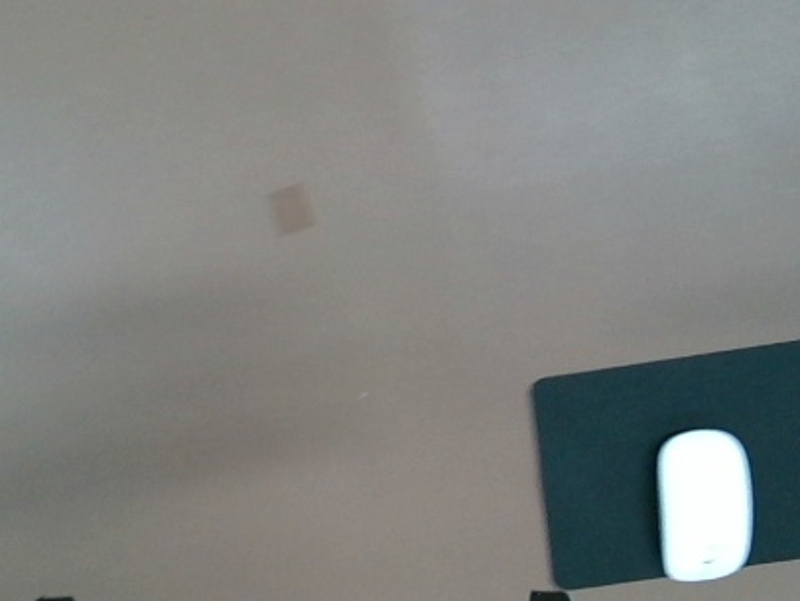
The mouse @ x=700, y=467 is approximately 6.4cm in width.
The mouse @ x=700, y=467 is at a depth of 52.5cm.
